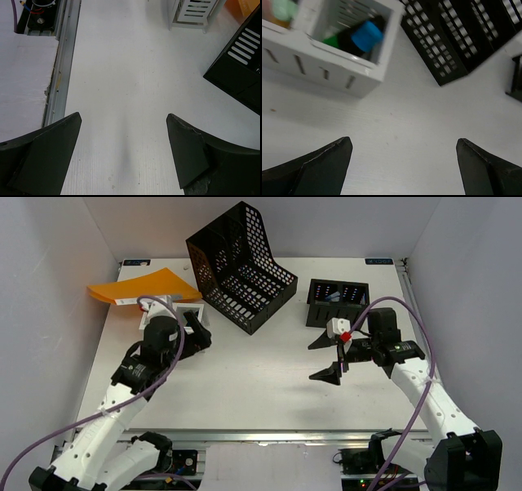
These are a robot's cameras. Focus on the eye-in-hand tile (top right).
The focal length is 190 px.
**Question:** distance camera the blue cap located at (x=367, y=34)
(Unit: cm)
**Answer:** 23.8 centimetres

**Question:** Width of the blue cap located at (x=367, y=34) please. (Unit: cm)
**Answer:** 3.6 centimetres

